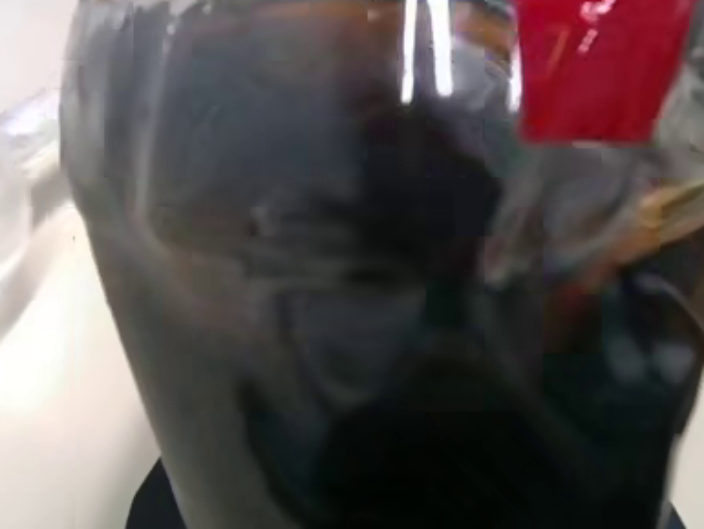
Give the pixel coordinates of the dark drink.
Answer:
(362, 432)

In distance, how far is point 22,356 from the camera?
0.187 meters

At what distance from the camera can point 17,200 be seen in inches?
7.38

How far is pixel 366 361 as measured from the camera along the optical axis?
77mm

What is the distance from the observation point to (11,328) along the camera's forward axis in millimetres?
194

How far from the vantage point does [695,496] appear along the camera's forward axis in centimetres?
16.3

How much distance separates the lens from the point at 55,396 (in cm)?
17.8

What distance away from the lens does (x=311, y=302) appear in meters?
0.079
